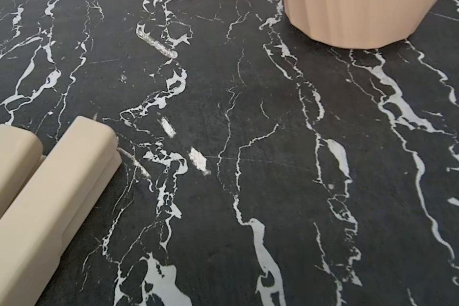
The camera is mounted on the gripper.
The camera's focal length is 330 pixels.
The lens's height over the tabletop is 17.1 centimeters.
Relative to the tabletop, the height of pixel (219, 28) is 0.0 centimeters.
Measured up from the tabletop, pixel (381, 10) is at 4.2 centimeters.
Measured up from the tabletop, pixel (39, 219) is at 3.3 centimeters.
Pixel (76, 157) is 3.6 centimeters above the tabletop.
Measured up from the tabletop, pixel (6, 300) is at 2.6 centimeters.
